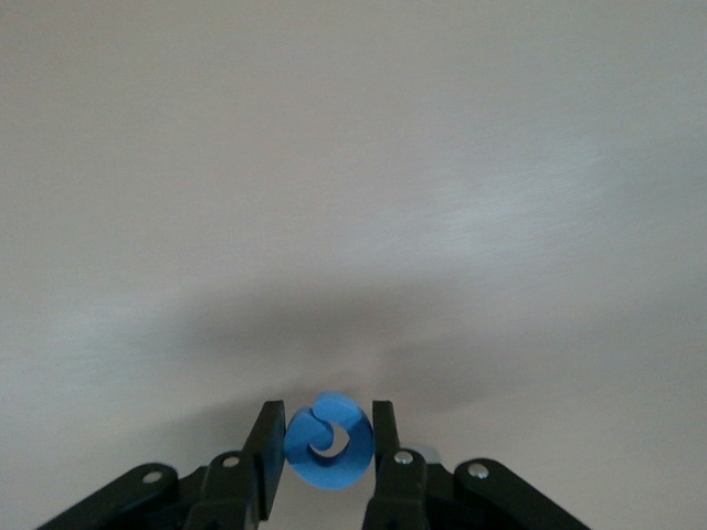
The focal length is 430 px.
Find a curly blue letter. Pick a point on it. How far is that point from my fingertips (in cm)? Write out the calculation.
Where the fingertips would meet: pixel (327, 422), depth ≈ 16.4 cm
Curly blue letter: pixel (320, 459), depth ≈ 14.9 cm
Forward = object depth − fingertip depth = 14.9 − 16.4 = -1.5 cm
Right of the fingertips ≈ -0.1 cm
Down from the fingertips ≈ 0.8 cm
Distance = √(forward² + right² + down²) = √((-1.5)² + (-0.1)² + 0.8²) = 1.7 cm
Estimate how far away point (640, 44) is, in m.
0.192
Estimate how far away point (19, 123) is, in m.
0.216
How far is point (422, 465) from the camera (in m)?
0.114
